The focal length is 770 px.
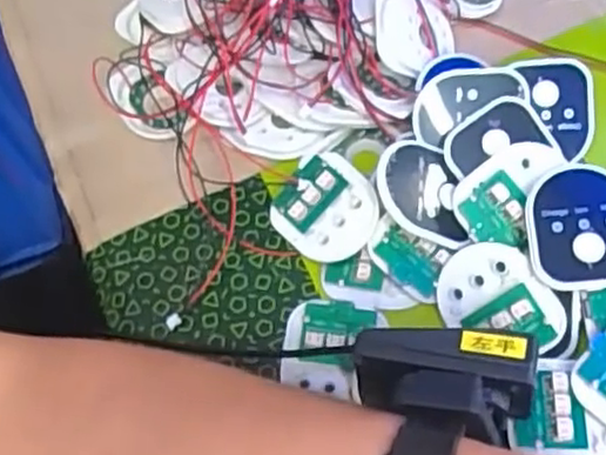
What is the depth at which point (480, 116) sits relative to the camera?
0.378 m

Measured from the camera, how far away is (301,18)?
1.362ft

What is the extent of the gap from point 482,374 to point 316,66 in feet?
0.688

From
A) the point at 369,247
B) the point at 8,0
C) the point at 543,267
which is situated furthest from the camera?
the point at 8,0

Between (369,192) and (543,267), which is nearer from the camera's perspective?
(543,267)

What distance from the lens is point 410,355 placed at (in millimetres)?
297

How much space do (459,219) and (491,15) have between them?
0.143m

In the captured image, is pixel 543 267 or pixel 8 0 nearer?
pixel 543 267

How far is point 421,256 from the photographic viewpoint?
372 millimetres

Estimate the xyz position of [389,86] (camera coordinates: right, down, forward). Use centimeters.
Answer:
(4.7, -7.6, 41.4)

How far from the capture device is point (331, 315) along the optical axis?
0.371 metres

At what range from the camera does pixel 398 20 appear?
0.413 m

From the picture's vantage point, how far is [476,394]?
10.98 inches

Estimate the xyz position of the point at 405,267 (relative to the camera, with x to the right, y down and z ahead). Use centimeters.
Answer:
(5.0, 1.9, 37.5)

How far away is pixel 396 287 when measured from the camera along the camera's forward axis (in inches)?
14.78

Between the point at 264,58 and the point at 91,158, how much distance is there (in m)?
0.114

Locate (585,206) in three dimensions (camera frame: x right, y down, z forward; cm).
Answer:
(12.9, -1.0, 34.6)

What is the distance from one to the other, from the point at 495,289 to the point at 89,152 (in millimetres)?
238

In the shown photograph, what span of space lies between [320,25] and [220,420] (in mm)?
223

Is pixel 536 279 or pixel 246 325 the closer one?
pixel 536 279

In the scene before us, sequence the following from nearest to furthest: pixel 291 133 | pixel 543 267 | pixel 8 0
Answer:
1. pixel 543 267
2. pixel 291 133
3. pixel 8 0

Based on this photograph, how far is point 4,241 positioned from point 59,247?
4.9cm

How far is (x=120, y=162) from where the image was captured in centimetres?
44.0
